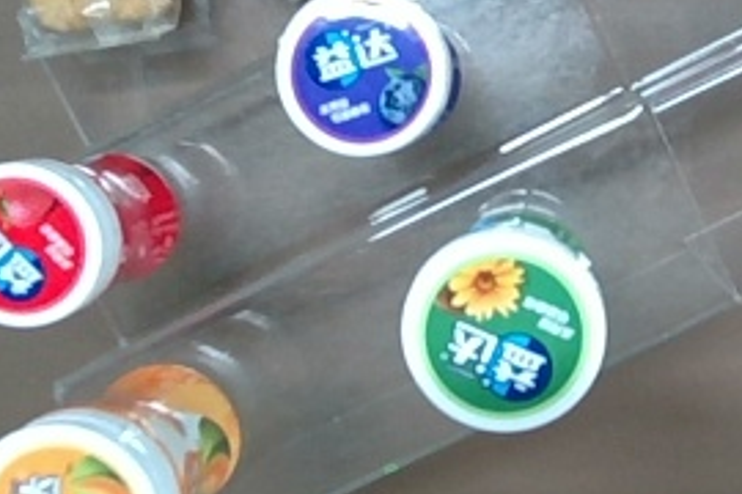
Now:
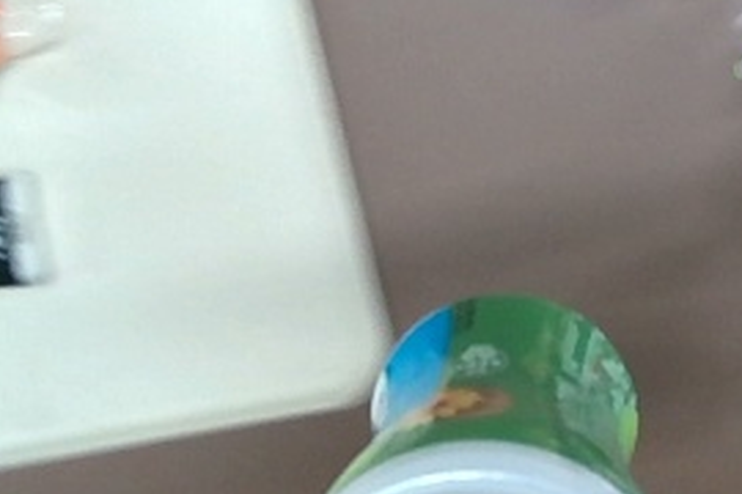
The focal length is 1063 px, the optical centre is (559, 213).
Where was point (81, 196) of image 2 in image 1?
out of view
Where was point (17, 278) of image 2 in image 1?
out of view
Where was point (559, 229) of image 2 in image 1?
out of view
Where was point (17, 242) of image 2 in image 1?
out of view
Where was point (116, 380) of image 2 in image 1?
out of view
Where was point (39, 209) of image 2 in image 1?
out of view
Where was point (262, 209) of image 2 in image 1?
out of view
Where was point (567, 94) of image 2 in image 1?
out of view
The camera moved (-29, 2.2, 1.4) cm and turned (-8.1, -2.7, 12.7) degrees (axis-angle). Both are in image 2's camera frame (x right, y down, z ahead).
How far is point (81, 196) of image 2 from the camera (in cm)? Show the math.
Same point in image 1: out of view, so can't triangulate
Depth by eye ~ 52.2 cm
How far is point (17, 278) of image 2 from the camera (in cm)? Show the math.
Same point in image 1: out of view, so can't triangulate
Depth by eye ~ 51.0 cm
